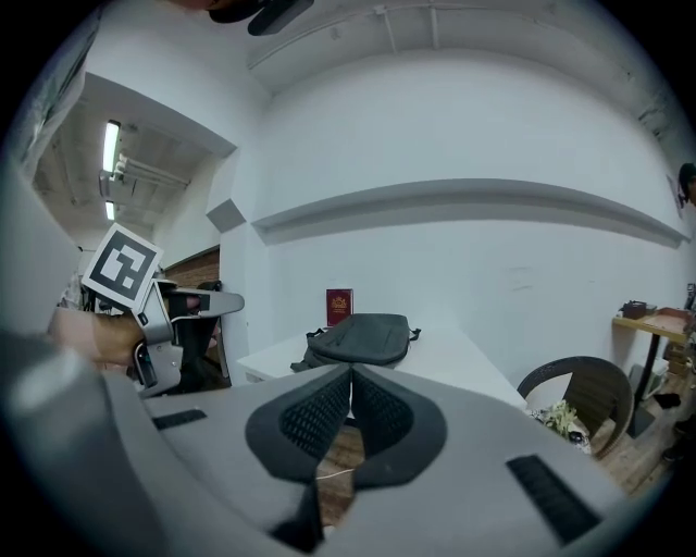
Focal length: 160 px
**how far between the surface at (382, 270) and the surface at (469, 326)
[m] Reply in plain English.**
The surface at (382, 270) and the surface at (469, 326) are 0.560 metres apart.

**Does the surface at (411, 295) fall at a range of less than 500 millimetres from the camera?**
no

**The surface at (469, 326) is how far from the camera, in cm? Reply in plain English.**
The camera sees the surface at (469, 326) at a depth of 73.2 centimetres.

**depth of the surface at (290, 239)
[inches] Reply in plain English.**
The camera sees the surface at (290, 239) at a depth of 44.0 inches.

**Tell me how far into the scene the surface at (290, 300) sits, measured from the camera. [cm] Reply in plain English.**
From where the picture was taken, the surface at (290, 300) is about 111.9 centimetres away.

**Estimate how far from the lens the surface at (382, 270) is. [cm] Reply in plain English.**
In this image, the depth of the surface at (382, 270) is roughly 89.6 centimetres.

